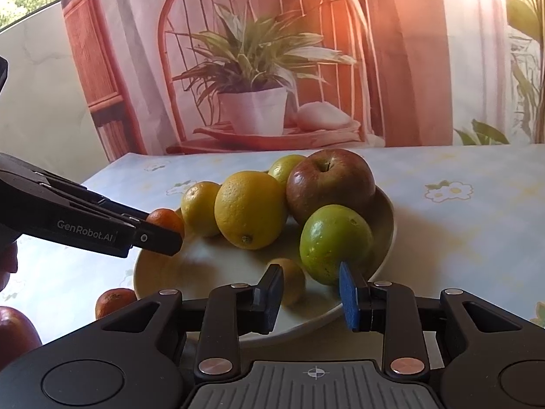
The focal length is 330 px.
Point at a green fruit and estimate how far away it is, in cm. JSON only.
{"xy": [336, 243], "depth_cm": 17.8}
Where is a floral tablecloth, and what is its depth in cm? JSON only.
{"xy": [524, 230], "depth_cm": 20.9}
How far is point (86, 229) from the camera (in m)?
0.132
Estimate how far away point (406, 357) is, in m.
0.060
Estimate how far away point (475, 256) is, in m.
0.201
